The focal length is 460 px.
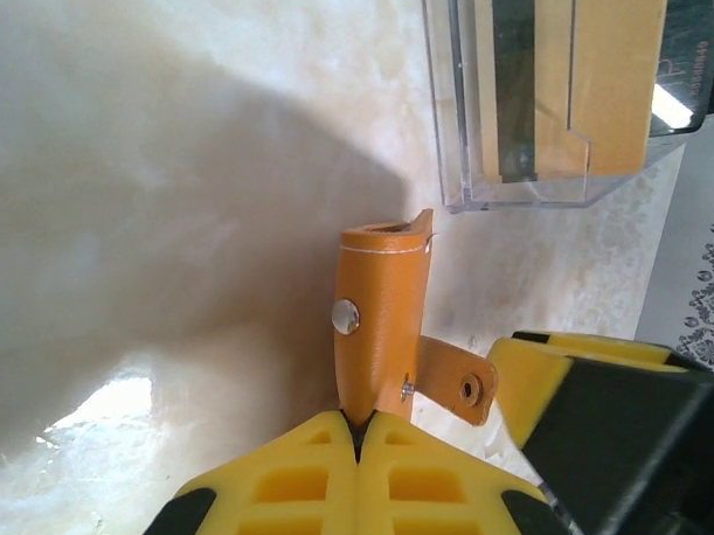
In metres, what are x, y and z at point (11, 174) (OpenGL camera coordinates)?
(-0.058, 0.016, -0.076)

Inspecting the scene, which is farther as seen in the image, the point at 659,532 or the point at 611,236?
the point at 611,236

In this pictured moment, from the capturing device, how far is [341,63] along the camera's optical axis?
4.86 inches

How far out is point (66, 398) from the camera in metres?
0.090

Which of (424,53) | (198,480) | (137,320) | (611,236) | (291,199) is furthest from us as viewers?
(611,236)

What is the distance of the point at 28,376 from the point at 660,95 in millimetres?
207

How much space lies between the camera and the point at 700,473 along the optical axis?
0.431ft

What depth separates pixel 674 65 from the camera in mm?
161

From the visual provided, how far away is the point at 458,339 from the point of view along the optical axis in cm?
20.9

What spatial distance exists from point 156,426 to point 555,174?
150 millimetres

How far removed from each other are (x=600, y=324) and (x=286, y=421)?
0.353m

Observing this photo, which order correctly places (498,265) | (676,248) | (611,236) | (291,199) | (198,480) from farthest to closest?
(676,248) → (611,236) → (498,265) → (291,199) → (198,480)

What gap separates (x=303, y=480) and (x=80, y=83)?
0.256ft

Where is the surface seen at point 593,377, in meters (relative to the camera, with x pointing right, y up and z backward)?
(0.072, -0.034, -0.139)

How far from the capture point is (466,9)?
15.0 centimetres

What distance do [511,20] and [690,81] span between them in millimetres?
72

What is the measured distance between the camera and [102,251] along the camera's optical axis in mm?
89

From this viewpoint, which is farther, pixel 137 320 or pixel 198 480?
pixel 137 320

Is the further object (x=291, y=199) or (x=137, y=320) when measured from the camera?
(x=291, y=199)

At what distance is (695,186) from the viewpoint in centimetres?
57.1

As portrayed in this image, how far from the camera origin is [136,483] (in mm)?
105

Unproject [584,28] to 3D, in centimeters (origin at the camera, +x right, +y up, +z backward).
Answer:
(7.0, 7.3, -14.1)

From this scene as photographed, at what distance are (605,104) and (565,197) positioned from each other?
0.032 metres
